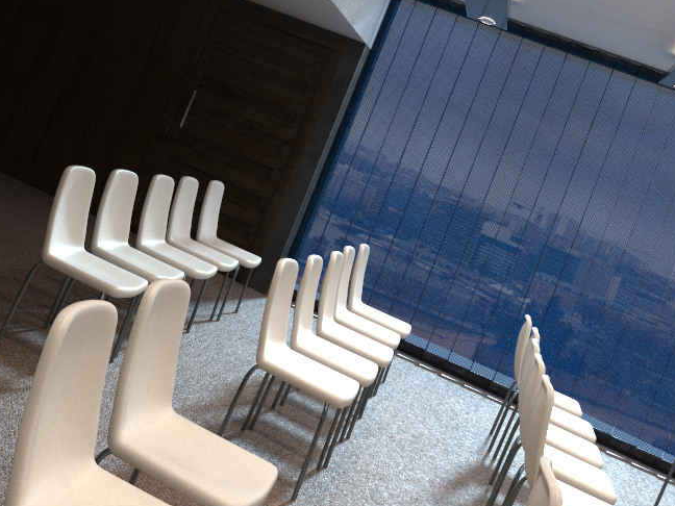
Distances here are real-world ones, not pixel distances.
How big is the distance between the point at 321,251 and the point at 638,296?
273cm

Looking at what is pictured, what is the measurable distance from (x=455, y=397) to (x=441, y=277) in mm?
1158

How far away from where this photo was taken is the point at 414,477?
5.27 metres

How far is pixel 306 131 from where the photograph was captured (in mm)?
8314

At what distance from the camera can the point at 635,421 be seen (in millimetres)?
8198

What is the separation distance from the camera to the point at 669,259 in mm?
8087

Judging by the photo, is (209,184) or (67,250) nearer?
(67,250)

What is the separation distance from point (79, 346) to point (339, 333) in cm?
342

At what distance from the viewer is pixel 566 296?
27.0 feet

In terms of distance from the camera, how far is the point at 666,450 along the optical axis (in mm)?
8129

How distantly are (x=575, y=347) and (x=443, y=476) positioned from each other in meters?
3.12

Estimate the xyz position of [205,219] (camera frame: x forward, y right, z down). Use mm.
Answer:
(7014, -1006, -255)

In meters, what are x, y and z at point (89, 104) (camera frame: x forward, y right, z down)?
(8.67, -2.42, -1.42)

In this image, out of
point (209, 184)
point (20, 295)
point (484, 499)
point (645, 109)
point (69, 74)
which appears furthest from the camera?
point (69, 74)

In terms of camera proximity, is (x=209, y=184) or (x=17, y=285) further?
(x=209, y=184)

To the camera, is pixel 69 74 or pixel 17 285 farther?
pixel 69 74

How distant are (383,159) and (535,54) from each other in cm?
167

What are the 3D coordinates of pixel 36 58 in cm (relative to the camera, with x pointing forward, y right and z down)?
(875, -299, -190)

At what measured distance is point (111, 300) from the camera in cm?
607

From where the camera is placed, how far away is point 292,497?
423 cm

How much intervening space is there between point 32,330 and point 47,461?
2.67 meters

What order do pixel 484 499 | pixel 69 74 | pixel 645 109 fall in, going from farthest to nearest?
pixel 69 74, pixel 645 109, pixel 484 499

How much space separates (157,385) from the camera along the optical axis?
10.1 ft
